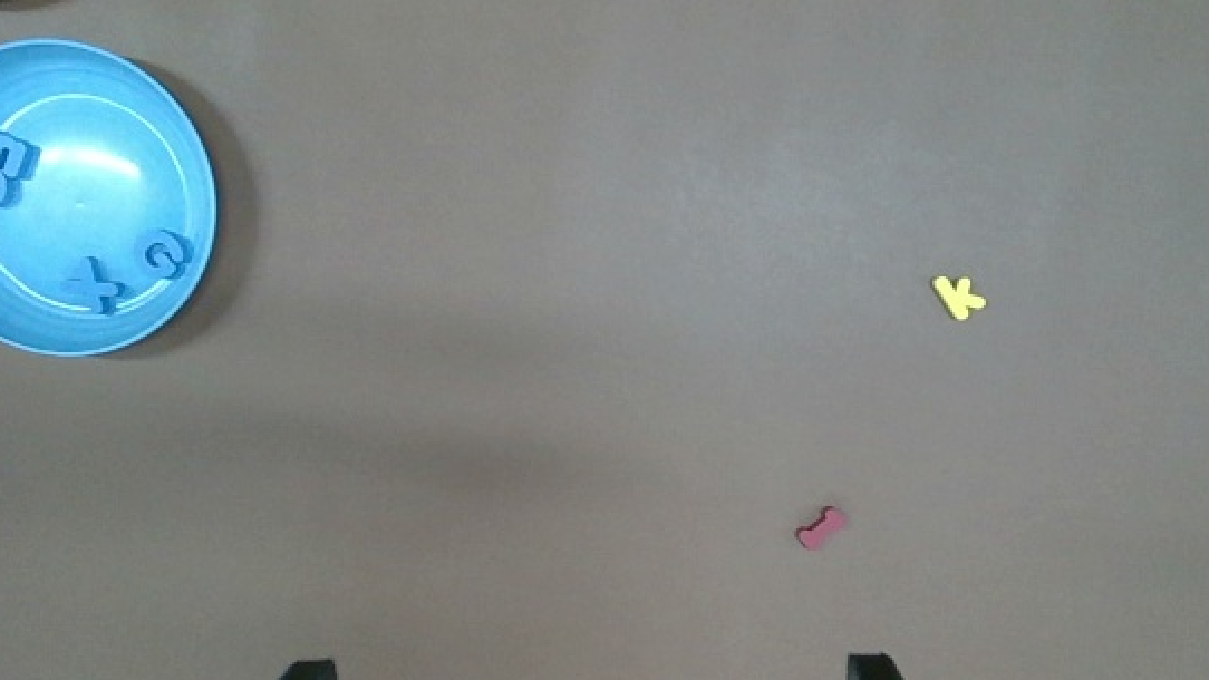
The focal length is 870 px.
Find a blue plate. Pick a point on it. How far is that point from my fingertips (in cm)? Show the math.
Where the fingertips would meet: pixel (594, 670), depth ≈ 16.4 cm
Blue plate: pixel (74, 186), depth ≈ 56.4 cm
Forward = object depth - fingertip depth = 56.4 - 16.4 = 40.0 cm
Right of the fingertips ≈ -36.9 cm
Down from the fingertips ≈ -17.2 cm
Distance = √(forward² + right² + down²) = √(40.0² + (-36.9)² + (-17.2)²) = 57.1 cm
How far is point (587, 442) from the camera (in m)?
0.593
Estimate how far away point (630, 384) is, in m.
0.589
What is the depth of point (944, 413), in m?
0.595
